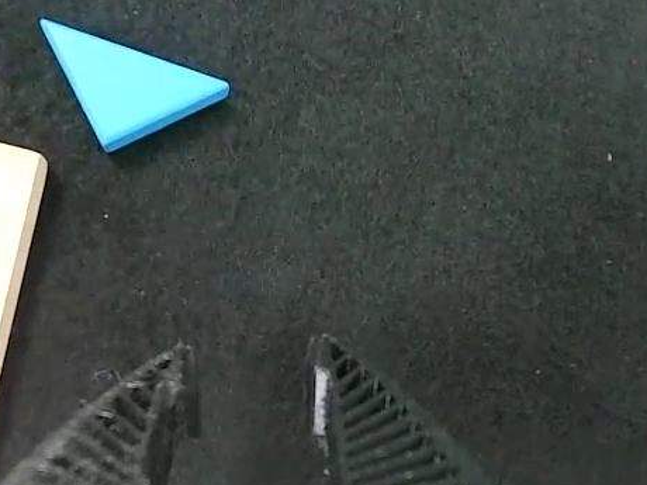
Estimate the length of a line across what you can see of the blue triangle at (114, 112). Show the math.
Real size ~ 2.5 cm
Endpoints: (102, 148), (136, 51)
Size in pixels = sqrt((136 - 102)**2 + (148 - 51)**2) = 103 px
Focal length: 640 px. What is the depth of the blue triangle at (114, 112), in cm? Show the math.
Distance = focal length * real size / size in pixels = 640 * 2.5 / 103 = 15.5 cm
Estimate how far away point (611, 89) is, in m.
0.17
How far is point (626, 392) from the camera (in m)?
0.17
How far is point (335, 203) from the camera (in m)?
0.16
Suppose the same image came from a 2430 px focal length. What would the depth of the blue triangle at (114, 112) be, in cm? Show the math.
Distance = focal length * real size / size in pixels = 2430 * 2.5 / 103 = 59.0 cm
